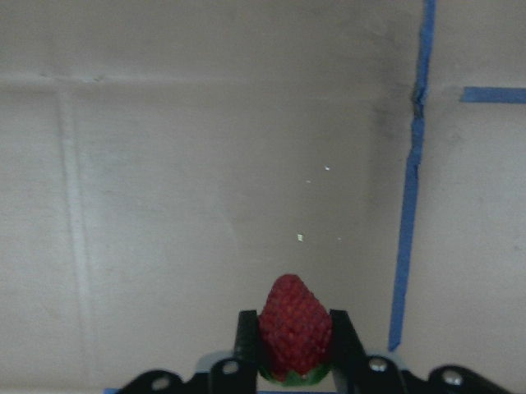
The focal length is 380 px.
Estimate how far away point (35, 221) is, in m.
0.271
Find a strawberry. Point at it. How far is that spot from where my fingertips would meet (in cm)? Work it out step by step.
Where the fingertips would meet: at (293, 337), depth ≈ 16.0 cm
Strawberry: at (294, 322), depth ≈ 13.4 cm
Forward = object depth − fingertip depth = 13.4 − 16.0 = -2.6 cm
Right of the fingertips ≈ -0.1 cm
Down from the fingertips ≈ -1.5 cm
Distance = √(forward² + right² + down²) = √((-2.6)² + (-0.1)² + (-1.5)²) = 3.0 cm
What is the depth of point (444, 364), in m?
0.302
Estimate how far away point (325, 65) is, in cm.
25.0
